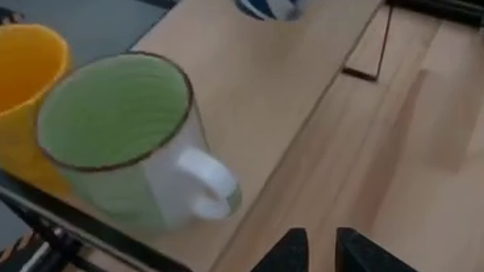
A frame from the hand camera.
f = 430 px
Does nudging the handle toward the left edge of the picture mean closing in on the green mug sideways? Yes.
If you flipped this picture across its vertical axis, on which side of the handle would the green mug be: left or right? Right.
